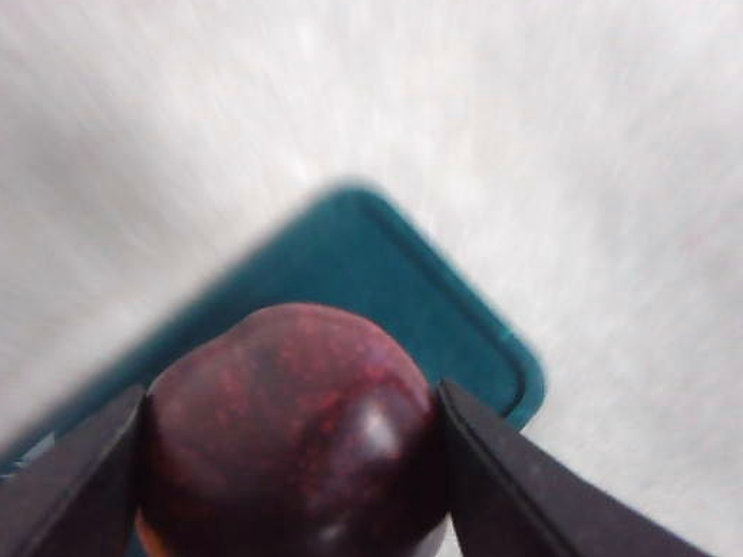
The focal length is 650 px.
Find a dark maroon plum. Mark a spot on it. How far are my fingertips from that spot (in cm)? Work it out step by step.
Where the fingertips would meet: at (300, 403), depth ≈ 12.3 cm
Dark maroon plum: at (291, 475), depth ≈ 9.2 cm
Forward = object depth - fingertip depth = 9.2 - 12.3 = -3.1 cm
Right of the fingertips ≈ -0.1 cm
Down from the fingertips ≈ 0.3 cm
Total distance = sqrt(forward^2 + right^2 + down^2) = sqrt((-3.1)^2 + (-0.1)^2 + 0.3^2) = 3.1 cm
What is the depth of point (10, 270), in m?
0.349
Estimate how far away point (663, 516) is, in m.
0.345
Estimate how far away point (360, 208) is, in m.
0.378
